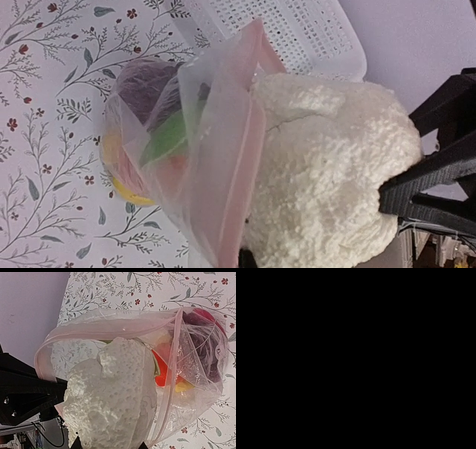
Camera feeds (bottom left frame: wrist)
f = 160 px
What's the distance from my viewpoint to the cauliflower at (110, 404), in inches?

The depth is 3.1 in.

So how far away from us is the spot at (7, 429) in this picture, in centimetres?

Maybe 65.5 cm.

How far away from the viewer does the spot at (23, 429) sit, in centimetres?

Depth: 73.6 cm.

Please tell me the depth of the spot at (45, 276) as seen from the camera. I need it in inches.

23.6 in from the camera.

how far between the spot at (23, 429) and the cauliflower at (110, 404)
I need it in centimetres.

~91.3 cm

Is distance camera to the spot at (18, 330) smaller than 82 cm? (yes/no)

Yes.

